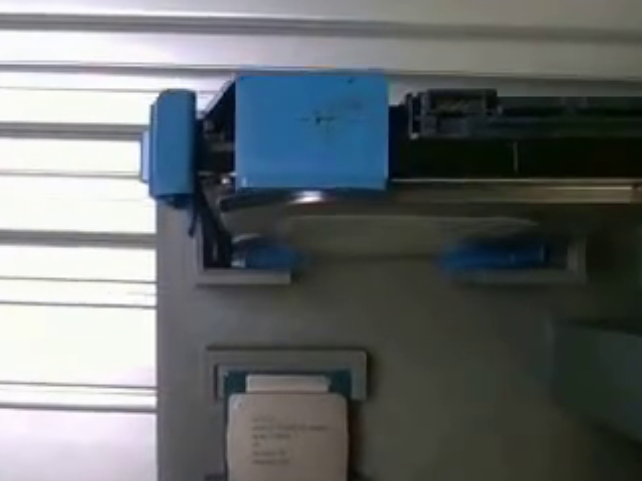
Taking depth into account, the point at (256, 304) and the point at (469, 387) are 8.3 centimetres apart.
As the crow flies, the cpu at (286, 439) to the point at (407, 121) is 15.9 centimetres.
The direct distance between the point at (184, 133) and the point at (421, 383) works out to 18.5 centimetres.
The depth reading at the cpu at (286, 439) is 27.3 centimetres.
